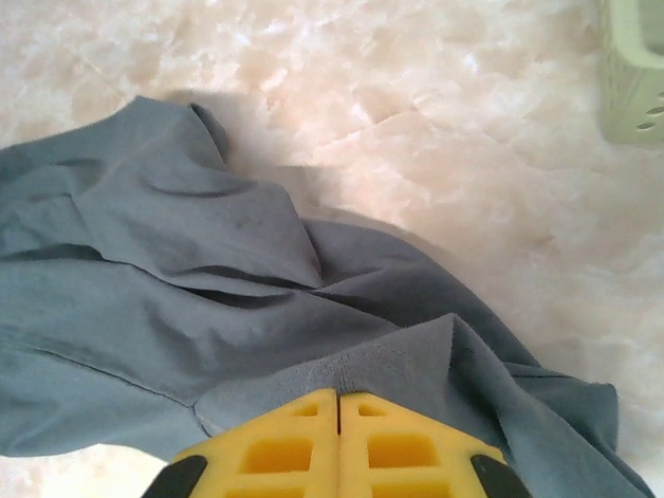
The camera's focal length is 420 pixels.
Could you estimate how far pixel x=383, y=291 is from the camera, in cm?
24.9 cm from the camera.

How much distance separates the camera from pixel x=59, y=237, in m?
Approximately 0.309 m.

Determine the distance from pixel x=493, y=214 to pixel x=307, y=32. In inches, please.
8.9 in

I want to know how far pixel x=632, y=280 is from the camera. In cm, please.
Its depth is about 22.4 cm.

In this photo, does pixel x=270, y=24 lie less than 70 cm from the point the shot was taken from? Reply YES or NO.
YES

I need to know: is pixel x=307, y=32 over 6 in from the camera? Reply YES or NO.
YES

